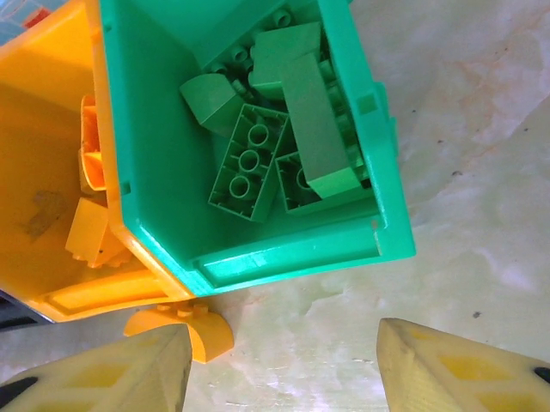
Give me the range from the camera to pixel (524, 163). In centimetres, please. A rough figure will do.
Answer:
16 centimetres from the camera.
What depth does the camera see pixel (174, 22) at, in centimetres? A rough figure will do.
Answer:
Approximately 20 centimetres.
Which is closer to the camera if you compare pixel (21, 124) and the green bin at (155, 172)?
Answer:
The green bin at (155, 172) is the nearer one.
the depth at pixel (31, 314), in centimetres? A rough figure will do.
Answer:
Depth: 24 centimetres.
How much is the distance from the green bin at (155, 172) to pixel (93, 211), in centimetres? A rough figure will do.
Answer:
The distance is about 9 centimetres.
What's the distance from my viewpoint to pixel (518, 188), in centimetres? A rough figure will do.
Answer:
I'd estimate 16 centimetres.
